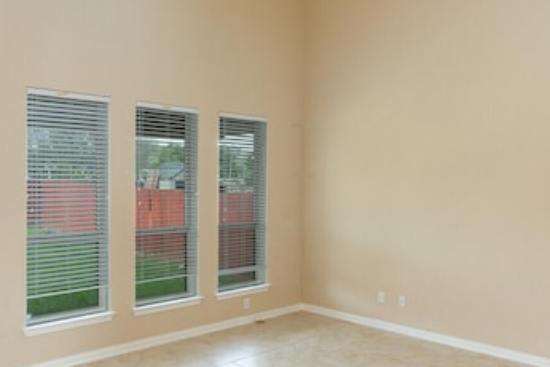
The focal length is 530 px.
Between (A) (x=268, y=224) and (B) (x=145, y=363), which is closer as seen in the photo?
(B) (x=145, y=363)

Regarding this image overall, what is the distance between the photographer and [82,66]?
465 centimetres

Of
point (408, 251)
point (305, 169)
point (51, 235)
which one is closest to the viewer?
point (51, 235)

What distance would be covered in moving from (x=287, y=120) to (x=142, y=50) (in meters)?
2.06

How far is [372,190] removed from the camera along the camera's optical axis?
5.92 meters

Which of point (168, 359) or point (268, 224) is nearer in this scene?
point (168, 359)

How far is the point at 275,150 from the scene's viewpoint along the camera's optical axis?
6329mm

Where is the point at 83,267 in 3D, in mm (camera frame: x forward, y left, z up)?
(4842, 1728, -752)

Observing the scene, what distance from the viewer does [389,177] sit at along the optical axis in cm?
575

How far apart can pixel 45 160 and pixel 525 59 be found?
4318 mm

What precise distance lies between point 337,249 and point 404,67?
2.22 metres

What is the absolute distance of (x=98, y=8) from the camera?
4.73 metres

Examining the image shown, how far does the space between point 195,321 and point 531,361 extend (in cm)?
320

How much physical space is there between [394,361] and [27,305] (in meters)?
3.20

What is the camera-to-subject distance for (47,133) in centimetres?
455

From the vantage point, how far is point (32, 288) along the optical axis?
451 centimetres

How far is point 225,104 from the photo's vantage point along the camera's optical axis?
18.9 ft

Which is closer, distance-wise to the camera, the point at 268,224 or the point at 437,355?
the point at 437,355

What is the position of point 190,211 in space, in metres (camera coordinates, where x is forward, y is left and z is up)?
(5.62, 0.89, -0.29)

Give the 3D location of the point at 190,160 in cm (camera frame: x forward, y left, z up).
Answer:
(559, 89, 25)

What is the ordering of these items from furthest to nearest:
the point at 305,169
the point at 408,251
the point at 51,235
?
the point at 305,169 → the point at 408,251 → the point at 51,235

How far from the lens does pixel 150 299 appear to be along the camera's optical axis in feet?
17.5

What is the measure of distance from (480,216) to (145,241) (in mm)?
3233
